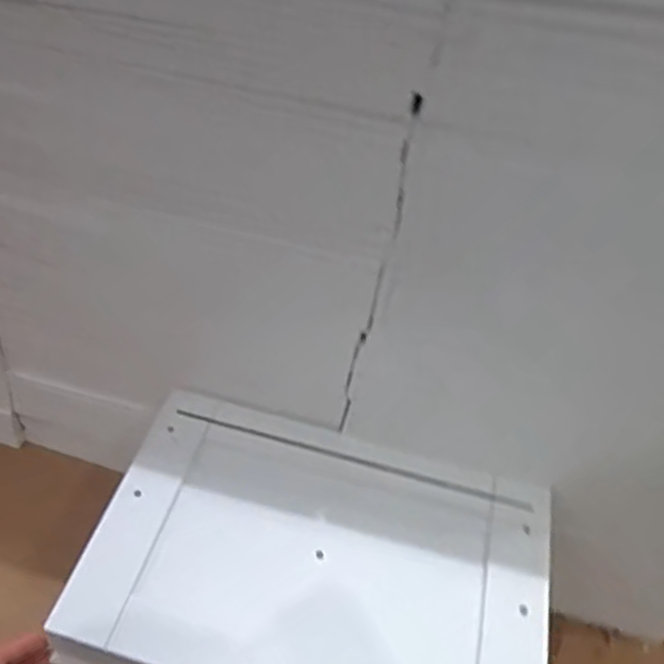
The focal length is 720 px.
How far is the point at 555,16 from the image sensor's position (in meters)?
0.355

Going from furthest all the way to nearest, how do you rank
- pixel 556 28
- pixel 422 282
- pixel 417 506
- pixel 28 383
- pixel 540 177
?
pixel 28 383
pixel 417 506
pixel 422 282
pixel 540 177
pixel 556 28

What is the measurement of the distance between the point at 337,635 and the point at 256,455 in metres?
0.147

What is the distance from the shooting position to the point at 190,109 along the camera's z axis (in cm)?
41.4

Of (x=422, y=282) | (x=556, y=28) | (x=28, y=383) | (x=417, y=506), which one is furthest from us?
(x=28, y=383)

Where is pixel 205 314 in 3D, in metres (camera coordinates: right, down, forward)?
(-0.094, -0.013, 0.532)

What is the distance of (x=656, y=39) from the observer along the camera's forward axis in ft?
1.151

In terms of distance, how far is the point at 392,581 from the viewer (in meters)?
0.458

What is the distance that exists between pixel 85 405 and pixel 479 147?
0.382 metres

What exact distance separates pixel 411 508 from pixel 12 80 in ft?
1.235

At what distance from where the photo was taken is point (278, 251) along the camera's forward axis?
47.3 cm

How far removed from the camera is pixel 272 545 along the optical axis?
0.463 m

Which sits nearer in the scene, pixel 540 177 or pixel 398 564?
pixel 540 177

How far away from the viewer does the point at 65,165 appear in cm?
46.5

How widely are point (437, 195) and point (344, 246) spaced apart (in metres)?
0.063

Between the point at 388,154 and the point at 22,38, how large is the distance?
22.2 cm

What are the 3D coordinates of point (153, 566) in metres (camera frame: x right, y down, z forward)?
(-0.112, 0.147, 0.432)

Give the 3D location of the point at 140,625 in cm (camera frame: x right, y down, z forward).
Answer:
(-11.2, 17.3, 39.9)

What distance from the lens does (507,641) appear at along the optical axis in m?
0.434

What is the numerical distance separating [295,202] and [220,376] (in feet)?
0.550

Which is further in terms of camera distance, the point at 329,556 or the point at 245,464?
the point at 245,464

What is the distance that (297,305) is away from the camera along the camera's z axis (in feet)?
1.638

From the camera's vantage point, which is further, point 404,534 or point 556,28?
point 404,534
